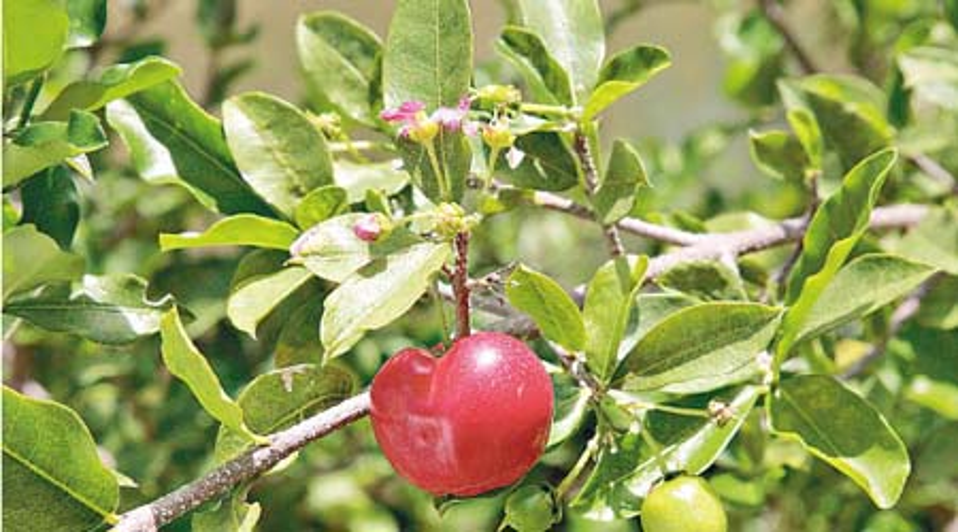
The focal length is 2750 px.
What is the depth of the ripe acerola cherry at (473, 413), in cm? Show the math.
Edge pixels: (370, 411), (554, 411)
Physical size ≈ 2.3 cm
Size in the image = 554 - 370 = 184 px
Distance from the camera = focal length * physical size / size in the image = 2750 * 2.3 / 184 = 34.4 cm
